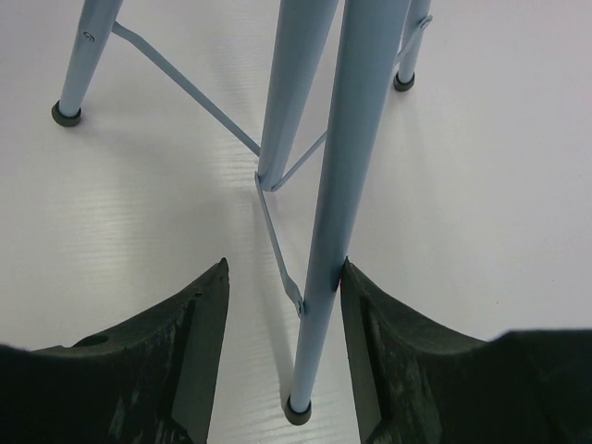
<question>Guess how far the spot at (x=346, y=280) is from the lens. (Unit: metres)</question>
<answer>Approximately 0.131 m</answer>
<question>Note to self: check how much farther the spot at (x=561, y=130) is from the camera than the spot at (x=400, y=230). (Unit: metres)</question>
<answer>Approximately 0.054 m</answer>
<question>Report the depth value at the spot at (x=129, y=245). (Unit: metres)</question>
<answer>Approximately 0.285 m</answer>
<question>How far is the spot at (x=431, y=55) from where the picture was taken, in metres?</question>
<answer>Approximately 0.376 m</answer>
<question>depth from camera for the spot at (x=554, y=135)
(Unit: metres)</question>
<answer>Approximately 0.374 m</answer>
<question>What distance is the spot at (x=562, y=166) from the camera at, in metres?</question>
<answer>Approximately 0.366 m</answer>
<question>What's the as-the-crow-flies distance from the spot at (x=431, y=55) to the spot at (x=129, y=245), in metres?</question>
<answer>Approximately 0.346 m</answer>
